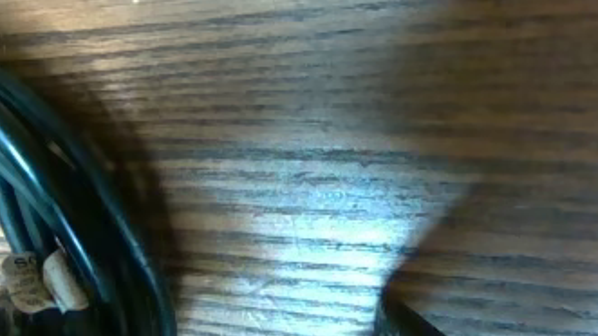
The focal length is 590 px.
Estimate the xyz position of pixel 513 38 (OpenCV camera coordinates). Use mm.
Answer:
(26, -16, 76)

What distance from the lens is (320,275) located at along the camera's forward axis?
102 mm

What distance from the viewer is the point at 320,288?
0.103 meters

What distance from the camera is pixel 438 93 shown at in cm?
8.2

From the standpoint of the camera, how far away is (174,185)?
0.326 feet

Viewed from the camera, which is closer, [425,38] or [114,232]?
[425,38]

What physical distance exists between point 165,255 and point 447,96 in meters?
0.058

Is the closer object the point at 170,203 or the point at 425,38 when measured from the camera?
the point at 425,38

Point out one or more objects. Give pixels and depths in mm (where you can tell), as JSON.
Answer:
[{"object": "cable strands", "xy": [29, 197]}, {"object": "small tan tag", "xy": [33, 279], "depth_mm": 97}]

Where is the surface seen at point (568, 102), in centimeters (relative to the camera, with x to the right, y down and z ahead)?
(3.3, -0.9, 7.9)

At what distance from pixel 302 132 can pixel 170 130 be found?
0.86 inches

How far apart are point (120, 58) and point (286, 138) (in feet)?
0.096

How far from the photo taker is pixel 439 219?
91 millimetres

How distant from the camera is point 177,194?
100mm

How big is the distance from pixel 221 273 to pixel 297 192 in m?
0.024

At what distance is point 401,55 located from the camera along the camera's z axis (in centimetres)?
8.0

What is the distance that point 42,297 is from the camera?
96 mm
